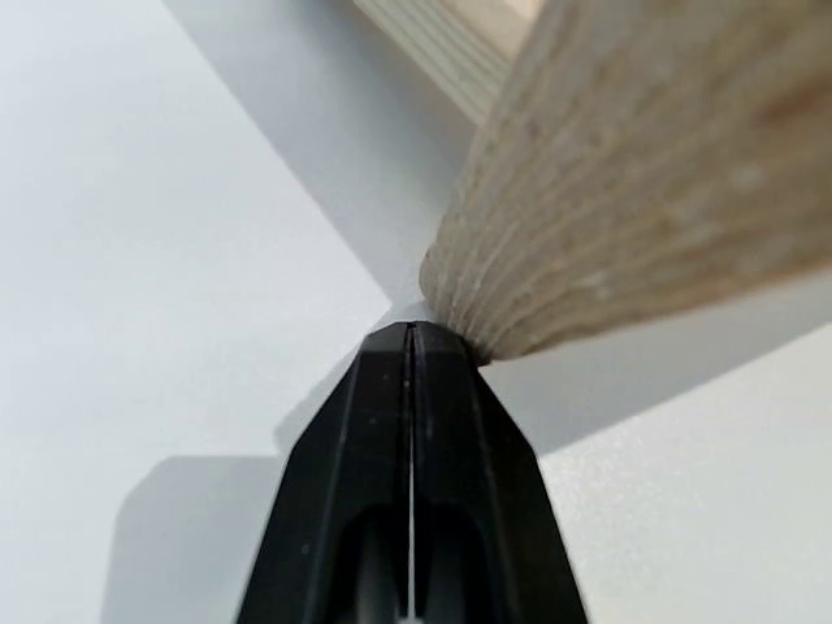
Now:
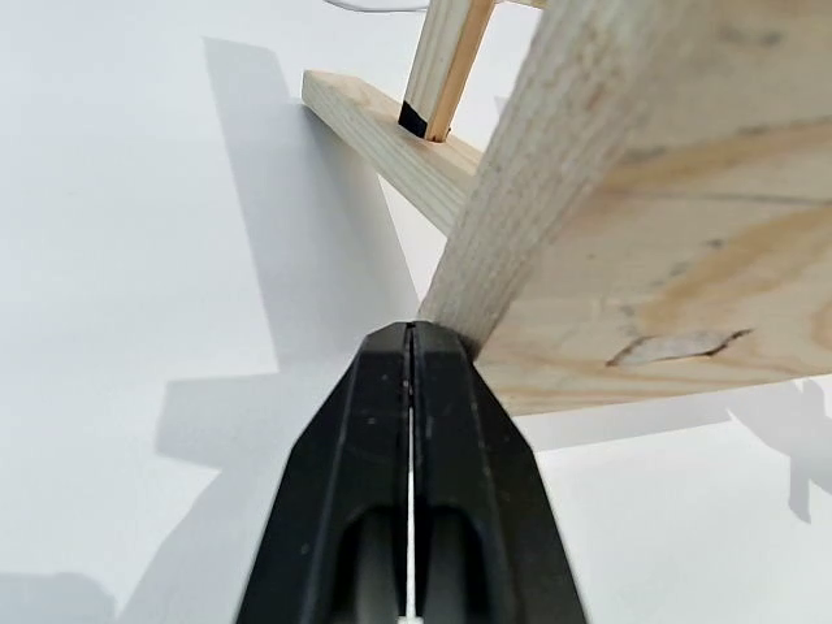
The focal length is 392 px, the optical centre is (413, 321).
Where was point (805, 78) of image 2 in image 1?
out of view
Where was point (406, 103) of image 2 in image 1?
out of view
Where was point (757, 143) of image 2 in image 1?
moved
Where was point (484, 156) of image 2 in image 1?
moved
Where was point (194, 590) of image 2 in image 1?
out of view
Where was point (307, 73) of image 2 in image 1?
out of view
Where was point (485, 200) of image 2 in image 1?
moved
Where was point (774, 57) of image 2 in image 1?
moved
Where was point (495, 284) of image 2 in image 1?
moved
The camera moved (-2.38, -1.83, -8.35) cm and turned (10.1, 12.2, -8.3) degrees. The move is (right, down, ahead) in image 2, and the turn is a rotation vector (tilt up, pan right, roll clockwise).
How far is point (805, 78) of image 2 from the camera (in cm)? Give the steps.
Same point in image 1: out of view, so can't triangulate
Depth ≈ 5.4 cm
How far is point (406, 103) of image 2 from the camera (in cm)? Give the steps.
Same point in image 1: out of view, so can't triangulate
Depth ≈ 16.9 cm
